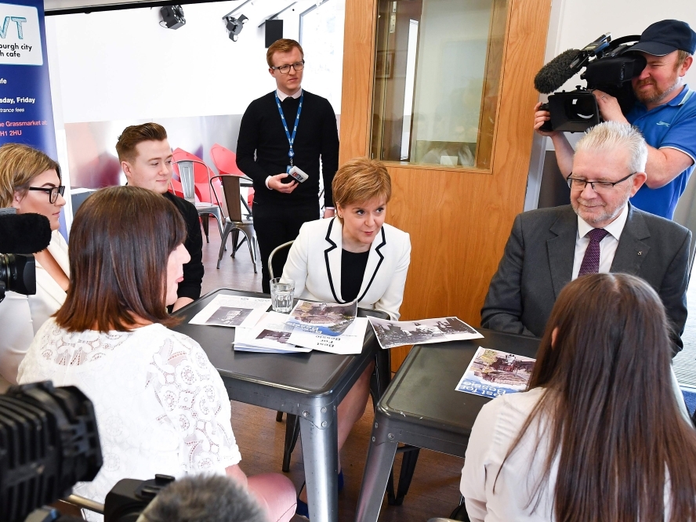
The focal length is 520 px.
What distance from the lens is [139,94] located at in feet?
20.3

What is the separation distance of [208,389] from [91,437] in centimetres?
67

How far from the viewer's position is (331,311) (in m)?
1.79

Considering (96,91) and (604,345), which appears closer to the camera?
(604,345)

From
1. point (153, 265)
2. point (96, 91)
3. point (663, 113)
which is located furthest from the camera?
point (96, 91)

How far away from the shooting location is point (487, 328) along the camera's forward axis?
72.9 inches

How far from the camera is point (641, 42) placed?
1885 mm

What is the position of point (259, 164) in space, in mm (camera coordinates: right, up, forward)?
(-532, 578, 3093)

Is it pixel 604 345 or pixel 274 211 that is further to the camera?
pixel 274 211

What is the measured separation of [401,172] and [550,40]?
3.08 ft

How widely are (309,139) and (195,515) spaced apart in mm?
2905

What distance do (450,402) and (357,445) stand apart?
1.20 meters

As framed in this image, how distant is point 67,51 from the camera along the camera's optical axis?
5.84 metres

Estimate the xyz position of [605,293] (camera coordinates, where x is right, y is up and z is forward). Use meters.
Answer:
(0.43, -0.05, 0.87)

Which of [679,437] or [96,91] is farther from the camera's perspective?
[96,91]

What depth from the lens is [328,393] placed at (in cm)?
128

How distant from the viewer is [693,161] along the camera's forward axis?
192 cm

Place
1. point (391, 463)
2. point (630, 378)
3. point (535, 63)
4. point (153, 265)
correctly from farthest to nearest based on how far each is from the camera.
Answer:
point (535, 63), point (391, 463), point (153, 265), point (630, 378)

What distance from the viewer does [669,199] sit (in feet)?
6.71

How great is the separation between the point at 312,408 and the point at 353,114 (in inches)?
74.6

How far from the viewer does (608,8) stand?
2427mm

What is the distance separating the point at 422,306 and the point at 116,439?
208 cm

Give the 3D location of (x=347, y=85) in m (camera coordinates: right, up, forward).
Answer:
(0.00, 0.93, 2.75)
